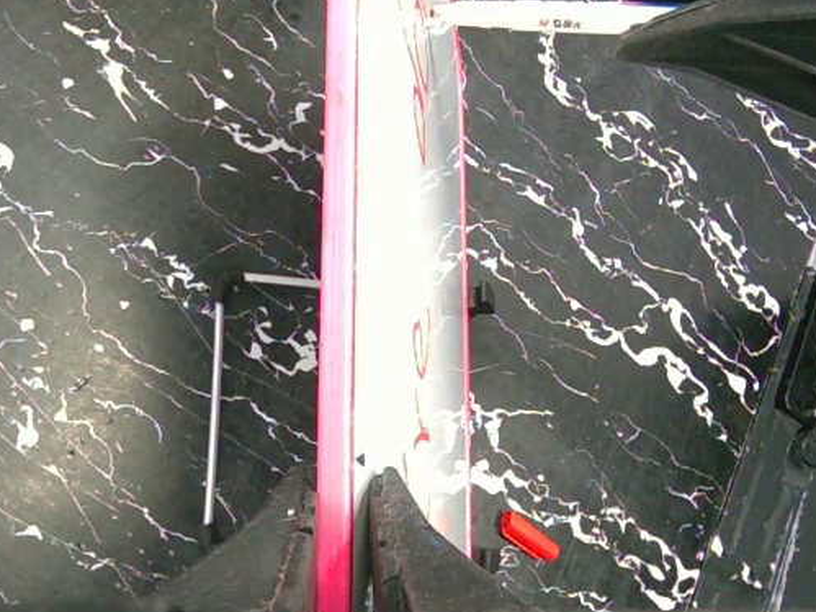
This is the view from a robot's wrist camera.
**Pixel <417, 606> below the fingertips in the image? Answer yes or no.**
Yes.

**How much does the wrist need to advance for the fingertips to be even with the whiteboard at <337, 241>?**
22 mm.

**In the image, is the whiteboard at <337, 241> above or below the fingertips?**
Above.

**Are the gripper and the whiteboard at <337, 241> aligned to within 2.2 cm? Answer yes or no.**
no

